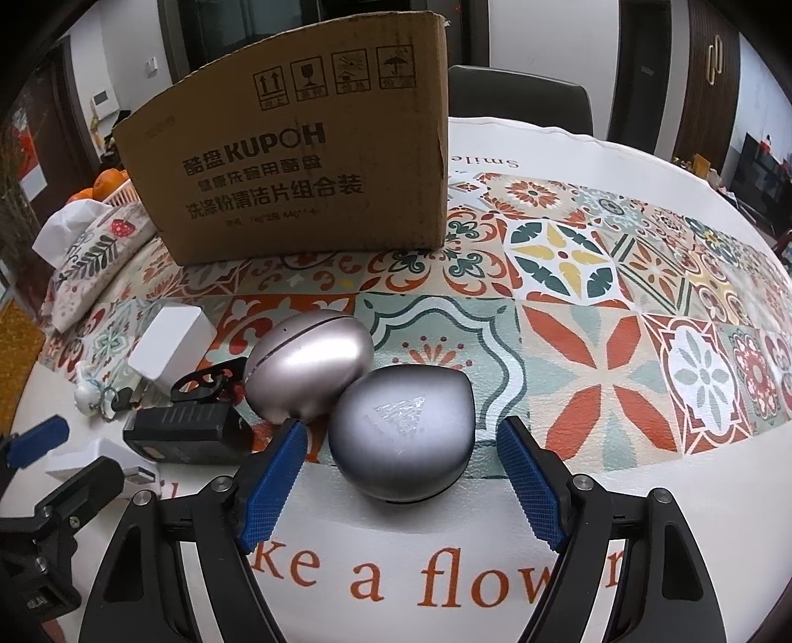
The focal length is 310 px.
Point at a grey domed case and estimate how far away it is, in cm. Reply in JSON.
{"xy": [403, 435], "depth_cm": 9.7}
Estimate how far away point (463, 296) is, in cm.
16.9
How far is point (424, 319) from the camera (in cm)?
16.1
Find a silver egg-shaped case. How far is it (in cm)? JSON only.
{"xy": [310, 366], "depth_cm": 11.7}
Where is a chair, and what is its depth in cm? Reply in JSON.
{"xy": [519, 98], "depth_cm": 50.2}
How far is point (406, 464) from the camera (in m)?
0.092
